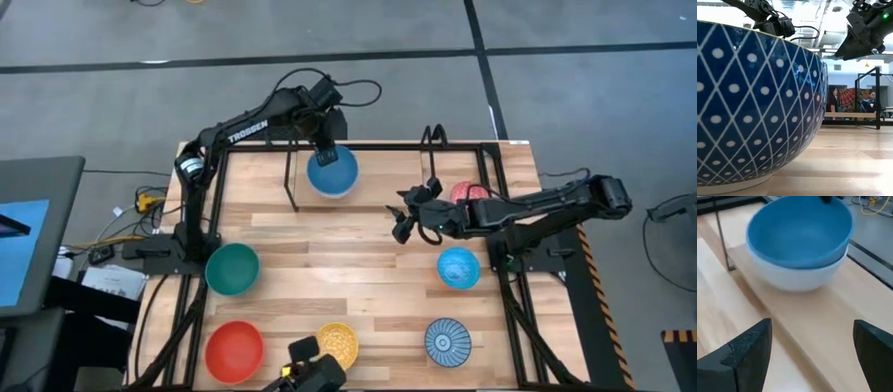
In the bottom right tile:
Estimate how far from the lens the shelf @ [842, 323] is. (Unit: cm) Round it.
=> 29 centimeters.
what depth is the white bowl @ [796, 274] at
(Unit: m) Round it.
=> 0.27 meters.
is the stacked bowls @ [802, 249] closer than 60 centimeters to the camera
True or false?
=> True.
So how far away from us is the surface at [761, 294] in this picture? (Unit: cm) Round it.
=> 32 centimeters.
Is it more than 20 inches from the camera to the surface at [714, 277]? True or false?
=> False.
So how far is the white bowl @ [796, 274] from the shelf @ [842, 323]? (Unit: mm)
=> 99 millimeters.
